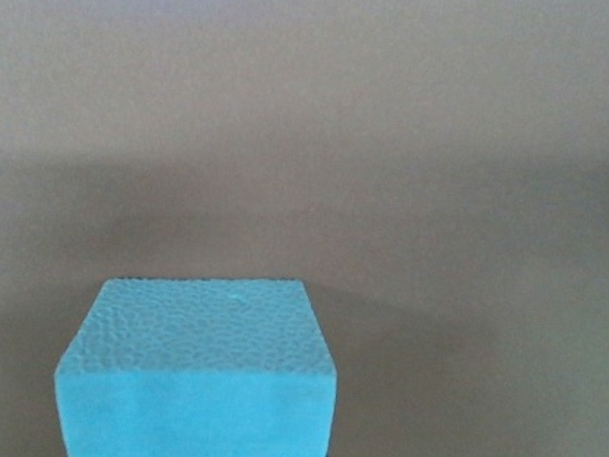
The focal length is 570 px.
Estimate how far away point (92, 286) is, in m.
0.174
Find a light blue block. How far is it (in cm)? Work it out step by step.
Position in the image: (197, 383)
Endpoints: (64, 438), (327, 438)
Size in pixels = 327 - 64 = 263 px
Physical size ≈ 5.5 cm
Depth = focal length × physical size / size in pixels = 570 × 5.5 / 263 = 11.9 cm
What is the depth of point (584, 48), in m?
0.150
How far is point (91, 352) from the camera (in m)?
0.120
